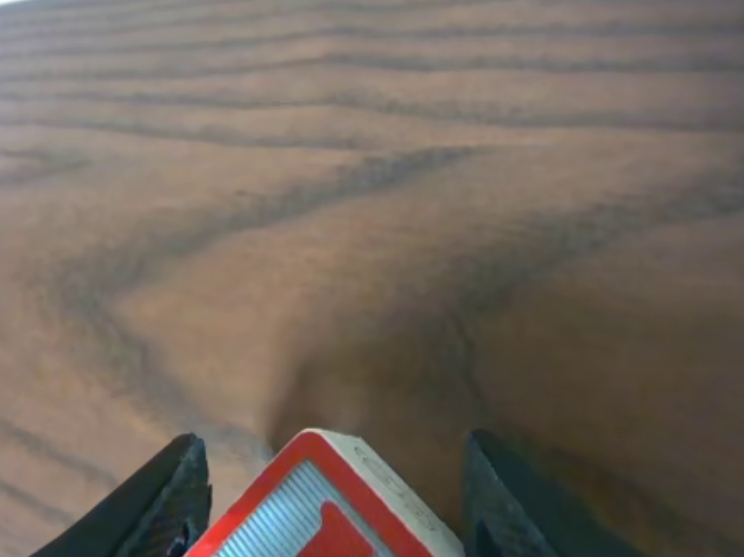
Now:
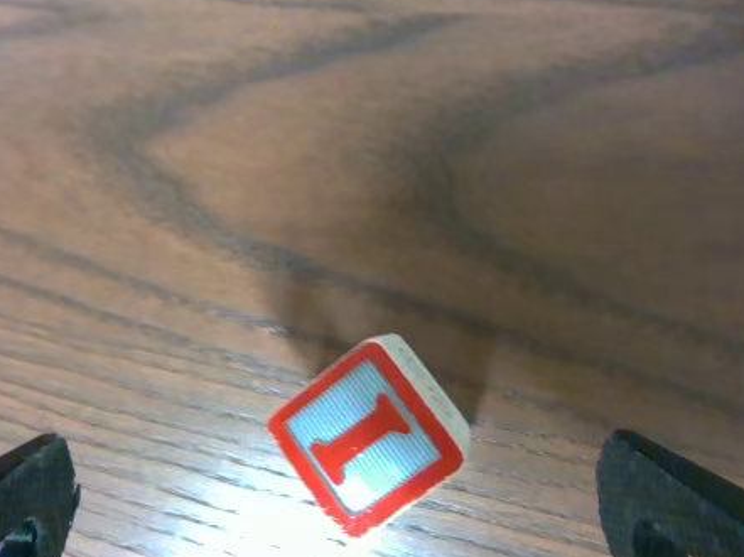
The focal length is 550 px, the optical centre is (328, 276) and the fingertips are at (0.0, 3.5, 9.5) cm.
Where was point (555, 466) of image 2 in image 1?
out of view
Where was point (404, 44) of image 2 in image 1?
[406, 184]
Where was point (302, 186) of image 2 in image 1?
[285, 355]
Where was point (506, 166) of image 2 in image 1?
[543, 332]
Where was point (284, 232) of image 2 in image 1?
[261, 412]
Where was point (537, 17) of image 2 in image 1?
[567, 148]
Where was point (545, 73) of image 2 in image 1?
[587, 214]
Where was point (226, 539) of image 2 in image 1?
out of view
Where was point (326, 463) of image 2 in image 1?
out of view
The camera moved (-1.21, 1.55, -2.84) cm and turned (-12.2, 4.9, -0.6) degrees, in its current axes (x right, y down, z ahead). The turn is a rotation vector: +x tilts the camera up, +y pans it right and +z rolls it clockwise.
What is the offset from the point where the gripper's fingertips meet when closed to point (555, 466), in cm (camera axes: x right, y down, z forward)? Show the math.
In image 1: out of view, so can't triangulate
Depth: about 12.4 cm
Right of the camera = (x - centre x) * depth / focal length = (555 - 328) * 12.4 / 550 = 5.1 cm
Down from the camera = (y - centre y) * depth / focal length = (466 - 276) * 12.4 / 550 = 4.3 cm
From the fingertips = (right, down, depth) - fingertips = (5.1, 4.3, 12.4) - (0.0, 3.5, 9.5) = (5.1, 0.8, 2.9) cm
If I closed now, would that point be between the fingertips? no
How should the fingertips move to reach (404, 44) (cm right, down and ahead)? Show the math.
In image 1: (406, 184)
Lens distortion: small
Without the rotation = (406, 184) rotated by (12.2, -4.9, 0.6) degrees = (363, 59)
Parallax in x = 363 - 404 = -41 px
Pixels from centre = 363 - 328 = 35 px
Depth = (focal length * move right - pixels from centre * move ahead) / parallax = (550 * (-1.21) - 35 * (-2.84)) / (-41) = (-665.5 - (-99.4)) / (-41) = -566.1 / (-41) = 13.8 cm
Right of the camera = (x - centre x) * depth / focal length = (404 - 328) * 13.8 / 550 = 1.9 cm
Down from the camera = (y - centre y) * depth / focal length = (44 - 276) * 13.8 / 550 = -5.8 cm
From the fingertips = (right, down, depth) - fingertips = (1.9, -5.8, 13.8) - (0.0, 3.5, 9.5) = (1.9, -9.3, 4.3) cm
If I closed now, would that point be between the fingertips? no
